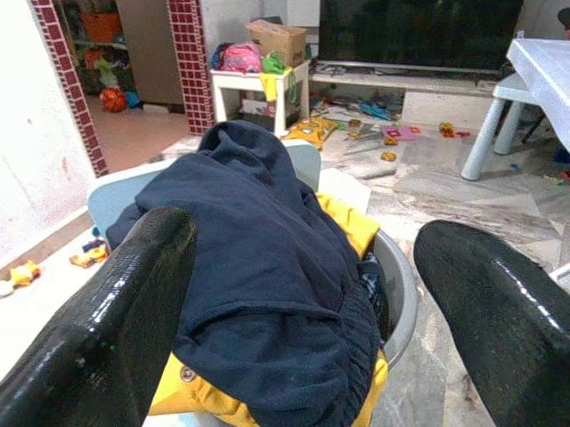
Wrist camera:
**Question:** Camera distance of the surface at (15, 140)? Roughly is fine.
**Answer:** 46 inches

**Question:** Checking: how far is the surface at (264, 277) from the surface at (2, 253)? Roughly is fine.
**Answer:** 51 inches

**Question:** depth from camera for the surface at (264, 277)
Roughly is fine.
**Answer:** 11 inches

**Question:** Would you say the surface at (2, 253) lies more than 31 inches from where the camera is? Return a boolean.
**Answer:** True

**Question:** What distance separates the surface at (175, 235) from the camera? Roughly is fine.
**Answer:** 3 inches

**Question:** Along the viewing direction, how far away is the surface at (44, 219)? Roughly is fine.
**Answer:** 51 inches

